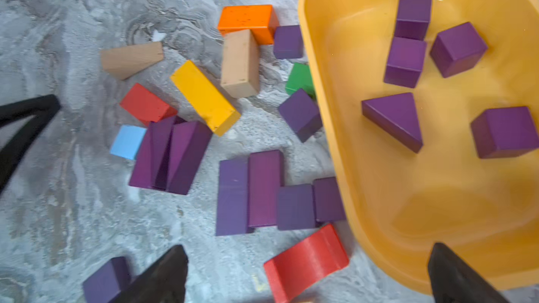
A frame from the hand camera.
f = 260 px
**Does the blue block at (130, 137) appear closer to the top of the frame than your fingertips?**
yes

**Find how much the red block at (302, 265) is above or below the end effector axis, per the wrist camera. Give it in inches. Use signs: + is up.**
-3.8

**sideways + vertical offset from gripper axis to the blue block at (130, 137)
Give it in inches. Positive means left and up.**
(6.7, -1.7)

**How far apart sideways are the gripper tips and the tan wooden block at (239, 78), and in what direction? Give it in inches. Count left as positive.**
2.5

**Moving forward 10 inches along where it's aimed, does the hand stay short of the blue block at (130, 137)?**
no

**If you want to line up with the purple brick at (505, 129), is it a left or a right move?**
right

